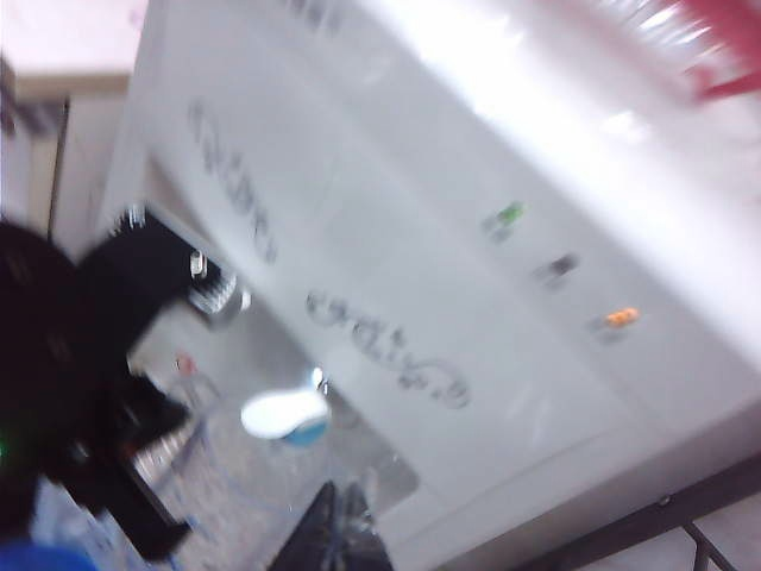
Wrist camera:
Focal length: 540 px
Q1. What distance along the pointing axis separates the jaws from the white vertical switch (millimeters)?
A1. 120mm

Q2. The white vertical switch — left of the gripper or not? Yes or no?
A2. yes

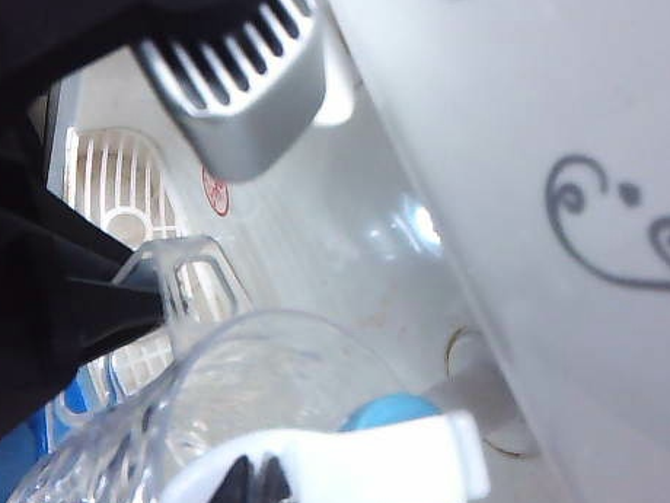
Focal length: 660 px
Q3. The white vertical switch at (347,474) — left of the gripper or not? Yes or no?
A3. no

